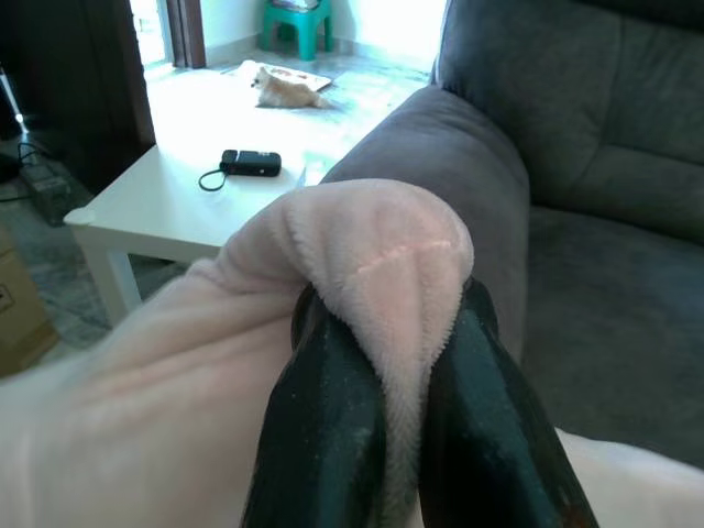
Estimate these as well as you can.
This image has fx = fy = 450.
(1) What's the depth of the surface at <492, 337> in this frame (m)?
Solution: about 0.063 metres
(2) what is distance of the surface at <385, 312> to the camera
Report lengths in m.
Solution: about 0.060 metres
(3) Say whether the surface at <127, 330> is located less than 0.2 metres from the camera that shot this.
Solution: yes
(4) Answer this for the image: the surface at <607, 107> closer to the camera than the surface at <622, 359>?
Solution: no
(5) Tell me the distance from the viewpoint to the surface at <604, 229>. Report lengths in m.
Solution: about 0.776 metres
